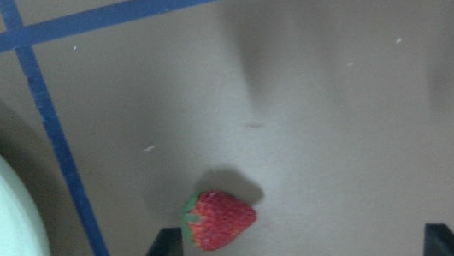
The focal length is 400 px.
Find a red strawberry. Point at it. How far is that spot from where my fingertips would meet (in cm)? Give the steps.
Where the fingertips would meet: at (300, 235), depth ≈ 16.0 cm
Red strawberry: at (216, 216), depth ≈ 19.9 cm
Ahead = object depth − fingertip depth = 19.9 − 16.0 = 3.9 cm
Right of the fingertips ≈ -3.9 cm
Down from the fingertips ≈ 0.4 cm
Straight-line distance = √(ahead² + right² + down²) = √(3.9² + (-3.9)² + 0.4²) = 5.5 cm
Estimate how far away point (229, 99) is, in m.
0.201
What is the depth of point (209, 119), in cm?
20.4
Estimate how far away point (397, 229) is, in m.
0.215
